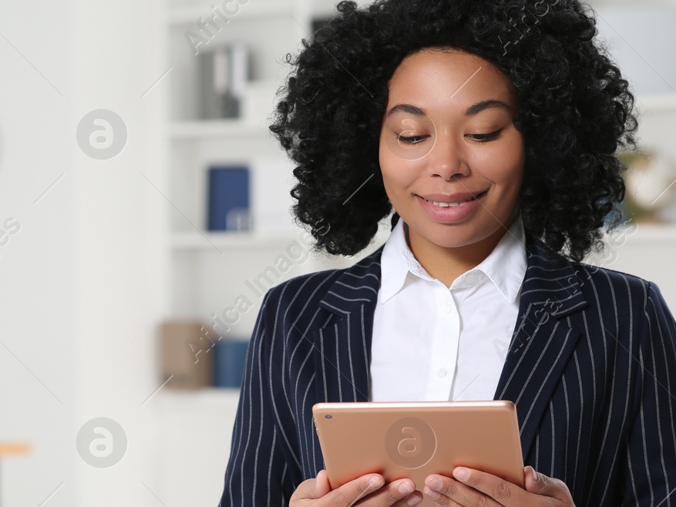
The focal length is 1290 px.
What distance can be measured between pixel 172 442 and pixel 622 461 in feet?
15.4

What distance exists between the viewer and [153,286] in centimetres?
591

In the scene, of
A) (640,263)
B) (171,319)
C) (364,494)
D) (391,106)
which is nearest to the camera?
(364,494)

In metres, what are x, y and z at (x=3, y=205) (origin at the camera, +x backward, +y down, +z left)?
(-5.77, -0.22, 1.51)

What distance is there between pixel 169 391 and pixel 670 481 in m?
4.71

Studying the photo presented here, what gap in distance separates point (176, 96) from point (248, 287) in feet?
3.08

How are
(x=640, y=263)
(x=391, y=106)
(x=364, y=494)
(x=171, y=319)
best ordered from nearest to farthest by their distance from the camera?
(x=364, y=494) → (x=391, y=106) → (x=640, y=263) → (x=171, y=319)

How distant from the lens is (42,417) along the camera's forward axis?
18.7ft

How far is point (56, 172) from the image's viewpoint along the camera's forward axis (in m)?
5.64

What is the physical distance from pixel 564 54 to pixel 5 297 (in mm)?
4724

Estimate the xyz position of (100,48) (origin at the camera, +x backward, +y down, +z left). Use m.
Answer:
(-5.71, -0.91, 1.05)

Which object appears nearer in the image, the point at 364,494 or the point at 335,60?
the point at 364,494

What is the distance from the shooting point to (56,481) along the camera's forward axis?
18.5ft

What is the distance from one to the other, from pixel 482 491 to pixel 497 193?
329 millimetres

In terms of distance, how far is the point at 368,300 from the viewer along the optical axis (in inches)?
54.3

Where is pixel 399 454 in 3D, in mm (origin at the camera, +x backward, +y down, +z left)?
(-1152, 179, -55)

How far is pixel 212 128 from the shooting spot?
5.75 metres

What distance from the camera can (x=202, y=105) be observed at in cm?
588

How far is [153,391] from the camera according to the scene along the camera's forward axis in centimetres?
587

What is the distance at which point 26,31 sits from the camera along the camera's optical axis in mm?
5716

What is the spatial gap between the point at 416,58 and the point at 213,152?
4.68 meters

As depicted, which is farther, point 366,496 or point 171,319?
point 171,319

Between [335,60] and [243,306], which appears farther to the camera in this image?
[243,306]
